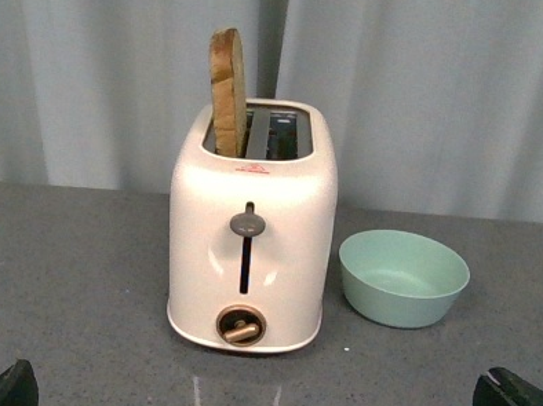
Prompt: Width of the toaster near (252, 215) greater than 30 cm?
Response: no

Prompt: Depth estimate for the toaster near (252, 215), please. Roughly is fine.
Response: 37 cm from the camera.

